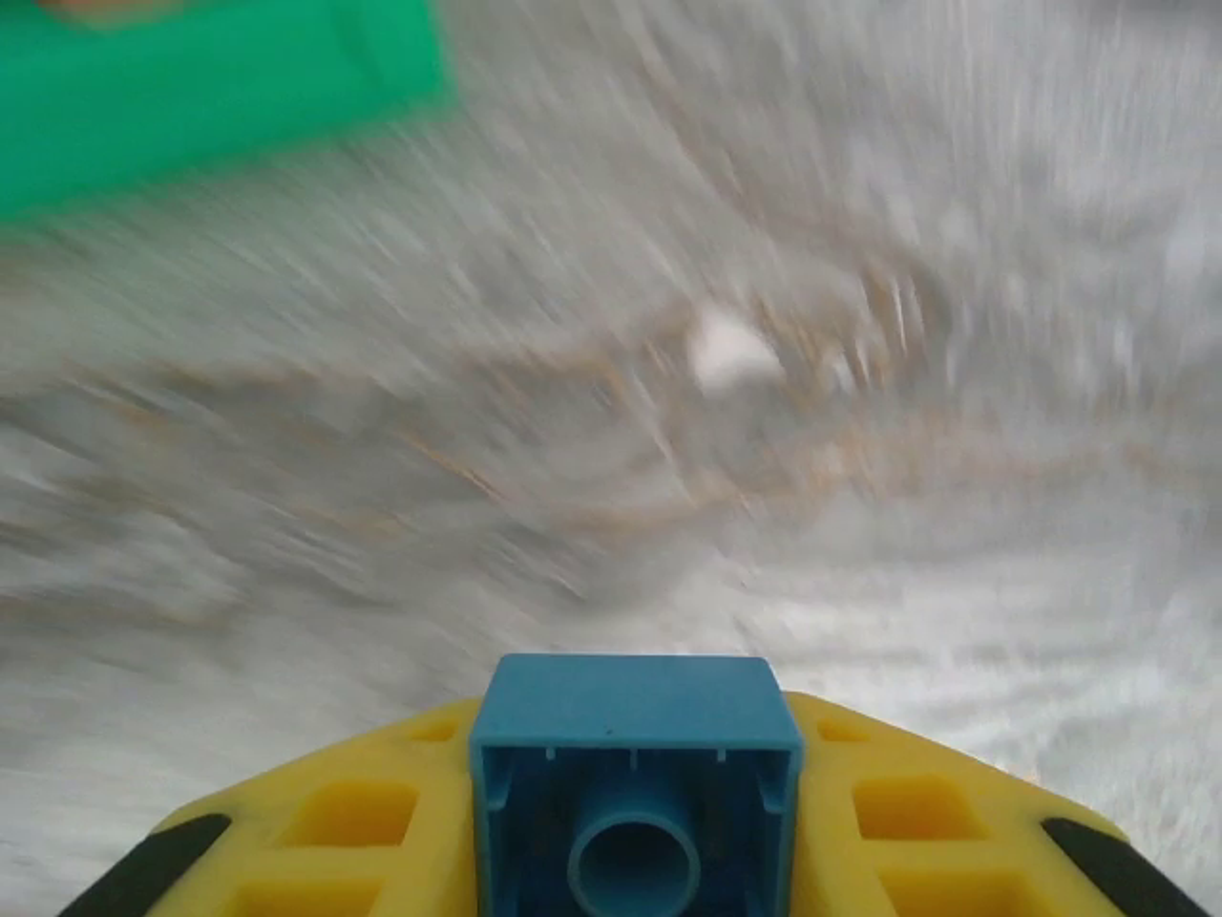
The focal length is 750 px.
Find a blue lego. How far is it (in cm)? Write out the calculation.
Pixel: (634, 774)
Edge pixels: (474, 786), (797, 786)
Apparent size = 797 - 474 = 323 px
Actual size ≈ 3.1 cm
Distance from the camera = focal length * actual size / apparent size = 750 * 3.1 / 323 = 7.2 cm
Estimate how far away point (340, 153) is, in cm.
17.6
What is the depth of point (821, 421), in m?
0.182
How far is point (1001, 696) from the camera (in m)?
0.181
